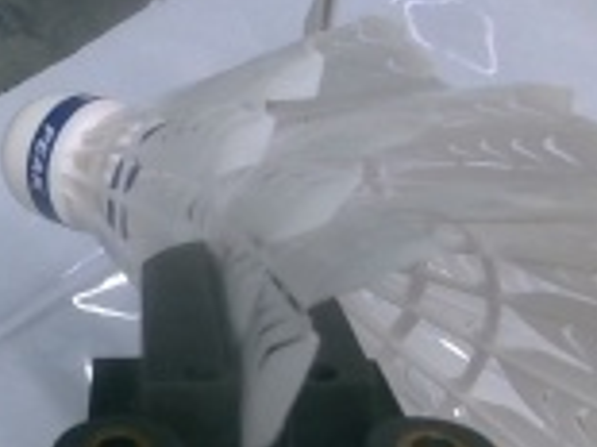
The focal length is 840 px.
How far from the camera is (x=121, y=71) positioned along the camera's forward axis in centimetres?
28.9

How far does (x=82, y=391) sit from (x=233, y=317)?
15.7 cm

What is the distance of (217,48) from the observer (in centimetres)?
29.6

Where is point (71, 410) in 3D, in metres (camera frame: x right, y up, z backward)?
(-0.066, -0.055, -0.235)

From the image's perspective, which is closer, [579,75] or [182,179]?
[182,179]

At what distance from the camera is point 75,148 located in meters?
0.171

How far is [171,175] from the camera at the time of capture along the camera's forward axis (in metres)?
0.157

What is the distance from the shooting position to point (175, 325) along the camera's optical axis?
8.8 cm

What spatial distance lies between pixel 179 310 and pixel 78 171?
0.086 metres

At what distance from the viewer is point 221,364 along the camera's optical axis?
3.21 inches

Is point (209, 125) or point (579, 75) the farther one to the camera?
point (579, 75)

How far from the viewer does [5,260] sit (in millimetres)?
254

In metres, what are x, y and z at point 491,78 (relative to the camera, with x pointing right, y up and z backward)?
(0.062, 0.048, -0.299)

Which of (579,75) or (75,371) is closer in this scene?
(75,371)

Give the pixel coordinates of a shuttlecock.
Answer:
[410,221]

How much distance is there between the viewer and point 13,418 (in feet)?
0.764

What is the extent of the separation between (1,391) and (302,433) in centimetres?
18.2

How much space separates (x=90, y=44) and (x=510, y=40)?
146 millimetres
